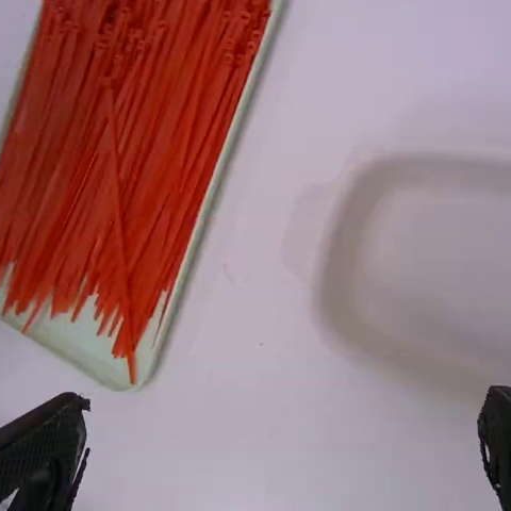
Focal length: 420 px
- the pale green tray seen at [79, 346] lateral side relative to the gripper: Left
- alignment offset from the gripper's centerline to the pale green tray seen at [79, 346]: 18.5 cm to the left, then 16.1 cm down
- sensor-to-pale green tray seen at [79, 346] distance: 37.6 cm
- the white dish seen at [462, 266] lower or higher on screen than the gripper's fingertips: Higher
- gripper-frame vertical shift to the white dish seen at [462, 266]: 4.8 cm down
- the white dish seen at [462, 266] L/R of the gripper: Right
